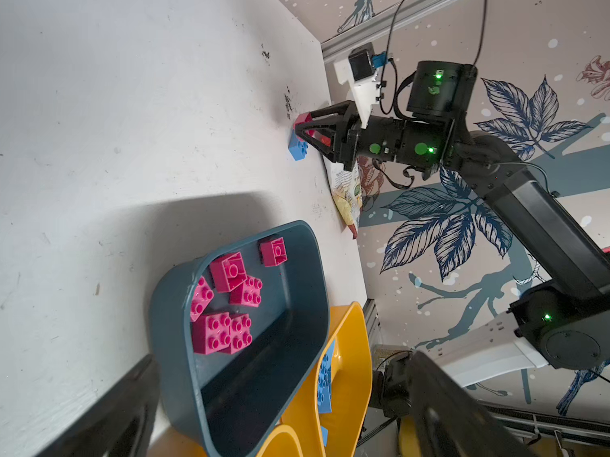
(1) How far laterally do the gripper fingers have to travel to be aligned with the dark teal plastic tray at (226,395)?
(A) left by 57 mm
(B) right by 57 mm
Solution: A
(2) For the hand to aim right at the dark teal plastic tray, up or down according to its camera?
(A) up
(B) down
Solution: B
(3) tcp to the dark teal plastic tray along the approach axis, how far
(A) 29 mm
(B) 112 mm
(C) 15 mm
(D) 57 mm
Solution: B
